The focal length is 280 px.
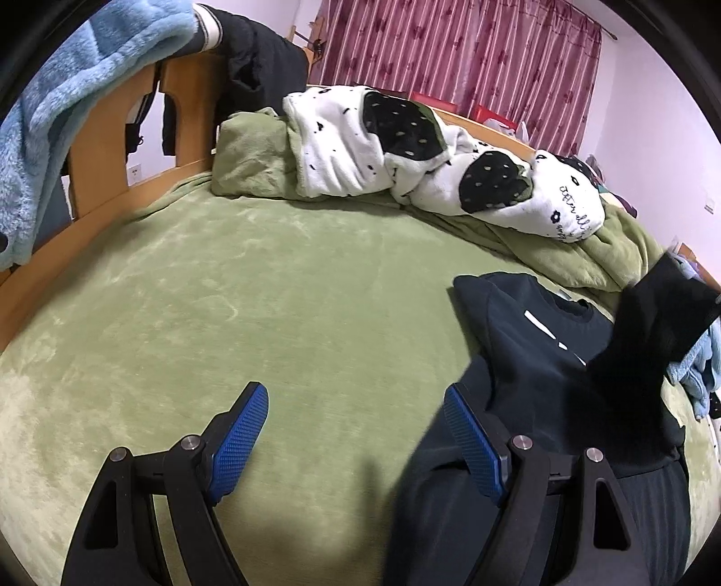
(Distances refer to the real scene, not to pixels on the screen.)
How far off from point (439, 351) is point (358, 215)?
310 mm

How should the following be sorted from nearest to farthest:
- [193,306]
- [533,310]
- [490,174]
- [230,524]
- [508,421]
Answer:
[230,524], [508,421], [193,306], [533,310], [490,174]

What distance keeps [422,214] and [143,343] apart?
53.3 centimetres

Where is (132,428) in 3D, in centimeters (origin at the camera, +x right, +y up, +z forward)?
(-16.2, -8.3, 13.9)

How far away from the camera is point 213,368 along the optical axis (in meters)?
0.20

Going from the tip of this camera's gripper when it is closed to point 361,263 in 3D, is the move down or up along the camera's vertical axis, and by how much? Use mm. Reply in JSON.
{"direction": "up", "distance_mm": 99}

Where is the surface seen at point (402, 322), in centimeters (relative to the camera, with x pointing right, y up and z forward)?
(4.7, -0.9, 28.6)

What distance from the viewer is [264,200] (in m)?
0.45

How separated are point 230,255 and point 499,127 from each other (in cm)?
178.2

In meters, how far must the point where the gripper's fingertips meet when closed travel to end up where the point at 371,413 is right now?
0.08

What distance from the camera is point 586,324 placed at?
37.1 cm

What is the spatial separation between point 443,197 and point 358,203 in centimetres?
16.8

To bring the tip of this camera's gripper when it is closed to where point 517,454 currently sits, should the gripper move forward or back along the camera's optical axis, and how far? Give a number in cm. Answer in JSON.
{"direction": "back", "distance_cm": 6.6}

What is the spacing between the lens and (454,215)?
0.50 m

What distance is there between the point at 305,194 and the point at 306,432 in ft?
1.31

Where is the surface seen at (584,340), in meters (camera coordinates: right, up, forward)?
(0.368, -0.043, 0.334)

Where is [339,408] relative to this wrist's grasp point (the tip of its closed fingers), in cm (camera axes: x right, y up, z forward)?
(-1.2, -3.6, 6.9)

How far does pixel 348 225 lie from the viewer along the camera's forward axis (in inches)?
17.21

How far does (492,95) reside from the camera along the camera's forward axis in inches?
56.46

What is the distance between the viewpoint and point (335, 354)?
23.7 cm

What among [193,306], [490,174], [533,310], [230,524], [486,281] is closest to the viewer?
[230,524]

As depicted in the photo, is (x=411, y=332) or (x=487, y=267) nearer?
(x=411, y=332)

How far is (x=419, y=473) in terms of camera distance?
148 mm

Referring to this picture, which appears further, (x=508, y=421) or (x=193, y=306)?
(x=193, y=306)

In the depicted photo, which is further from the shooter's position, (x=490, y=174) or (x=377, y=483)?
(x=490, y=174)

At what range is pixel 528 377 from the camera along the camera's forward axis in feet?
0.68

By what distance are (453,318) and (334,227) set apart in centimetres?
23.3
